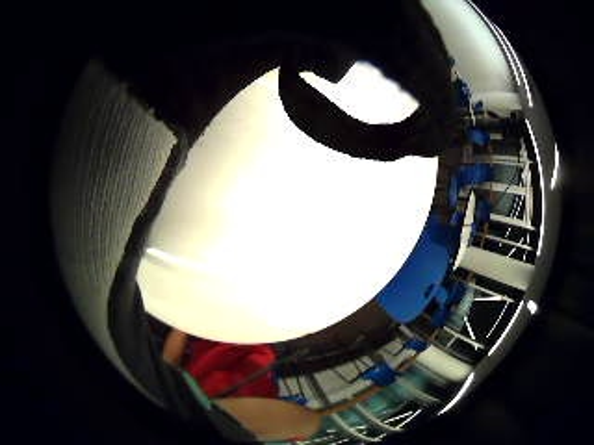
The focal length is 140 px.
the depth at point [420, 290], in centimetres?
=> The camera is 39.0 centimetres from point [420, 290].
